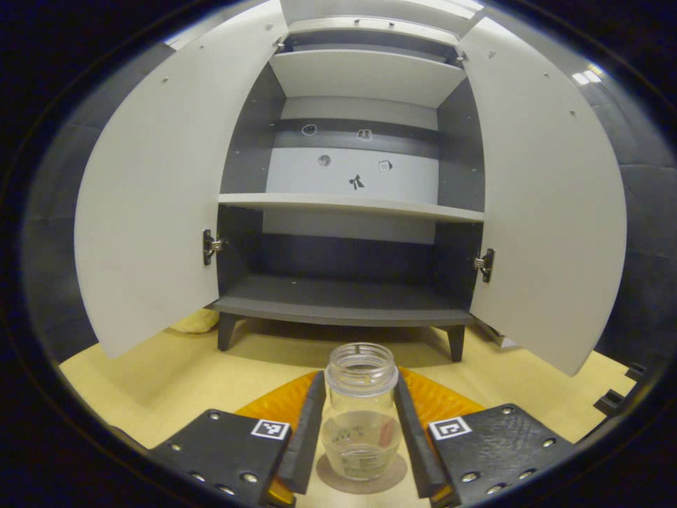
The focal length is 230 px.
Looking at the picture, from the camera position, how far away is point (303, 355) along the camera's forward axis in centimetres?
42.7

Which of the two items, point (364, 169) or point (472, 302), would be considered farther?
point (364, 169)

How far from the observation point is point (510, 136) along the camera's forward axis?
0.795ft

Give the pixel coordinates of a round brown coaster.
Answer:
(394, 474)

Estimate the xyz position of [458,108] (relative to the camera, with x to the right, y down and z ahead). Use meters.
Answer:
(0.312, -0.457, 0.426)

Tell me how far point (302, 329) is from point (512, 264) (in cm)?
48.9

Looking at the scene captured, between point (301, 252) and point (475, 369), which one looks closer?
point (475, 369)

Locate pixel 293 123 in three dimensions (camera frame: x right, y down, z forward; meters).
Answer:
(-0.154, -0.469, 0.594)

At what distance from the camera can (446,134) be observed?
52.7 centimetres

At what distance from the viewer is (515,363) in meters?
0.333

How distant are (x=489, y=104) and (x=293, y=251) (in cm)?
62.7

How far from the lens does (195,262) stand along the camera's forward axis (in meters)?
0.303

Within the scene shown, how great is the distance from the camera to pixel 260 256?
60.9cm

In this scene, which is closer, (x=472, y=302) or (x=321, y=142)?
(x=472, y=302)

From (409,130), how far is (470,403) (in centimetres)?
75.5

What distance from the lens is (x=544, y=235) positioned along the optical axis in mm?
198

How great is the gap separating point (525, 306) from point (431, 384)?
0.763 ft

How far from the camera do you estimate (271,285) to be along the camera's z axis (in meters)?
0.499
